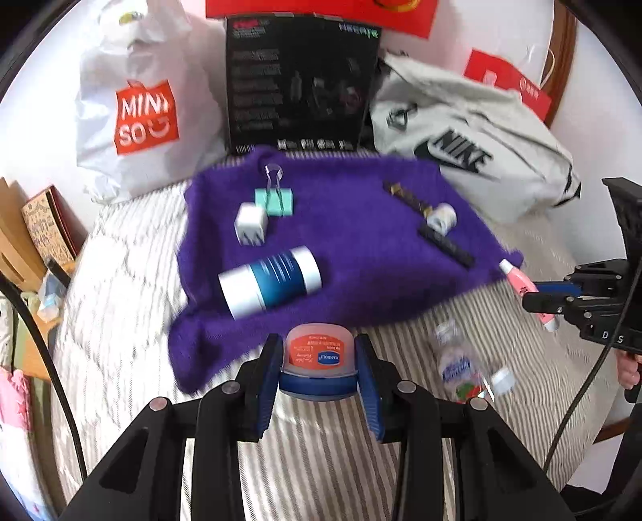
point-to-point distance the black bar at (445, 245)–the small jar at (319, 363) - 0.225 metres.
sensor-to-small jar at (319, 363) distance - 0.102 metres.
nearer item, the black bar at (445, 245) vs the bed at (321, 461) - The bed.
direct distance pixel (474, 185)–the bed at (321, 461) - 0.403 metres.
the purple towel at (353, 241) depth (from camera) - 0.256 metres.
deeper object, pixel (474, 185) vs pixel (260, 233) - Pixel (474, 185).
